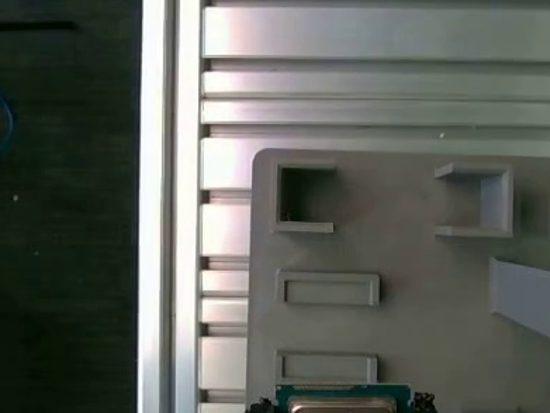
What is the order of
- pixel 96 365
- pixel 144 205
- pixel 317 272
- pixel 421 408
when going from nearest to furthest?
pixel 421 408 → pixel 317 272 → pixel 144 205 → pixel 96 365

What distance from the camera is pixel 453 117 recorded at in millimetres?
330

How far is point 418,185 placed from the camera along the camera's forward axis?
0.323 metres

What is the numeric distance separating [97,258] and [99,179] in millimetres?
170

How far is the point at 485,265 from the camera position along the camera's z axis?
0.319 m

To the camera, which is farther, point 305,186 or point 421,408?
point 305,186

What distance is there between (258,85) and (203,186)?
70 mm

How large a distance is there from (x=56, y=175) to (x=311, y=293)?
1.046 metres

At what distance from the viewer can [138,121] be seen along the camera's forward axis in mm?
1217

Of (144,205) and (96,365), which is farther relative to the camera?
(96,365)

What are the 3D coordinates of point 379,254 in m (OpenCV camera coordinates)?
(0.061, 0.028, 0.324)

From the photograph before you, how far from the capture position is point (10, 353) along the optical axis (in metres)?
1.222

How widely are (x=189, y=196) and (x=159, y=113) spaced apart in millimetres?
53

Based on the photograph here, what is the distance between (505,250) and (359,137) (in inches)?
4.30

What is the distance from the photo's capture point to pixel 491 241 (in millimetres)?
320

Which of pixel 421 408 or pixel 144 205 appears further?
pixel 144 205

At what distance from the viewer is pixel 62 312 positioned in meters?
1.219

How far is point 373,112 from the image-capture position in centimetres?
33.3

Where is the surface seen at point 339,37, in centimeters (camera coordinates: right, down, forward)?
(3.9, -10.2, 33.5)

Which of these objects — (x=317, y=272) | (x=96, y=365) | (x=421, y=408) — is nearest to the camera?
(x=421, y=408)

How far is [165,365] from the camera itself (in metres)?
0.341

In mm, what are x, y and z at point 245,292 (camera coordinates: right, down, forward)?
(-17, 52, 338)

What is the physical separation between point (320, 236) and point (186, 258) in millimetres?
82
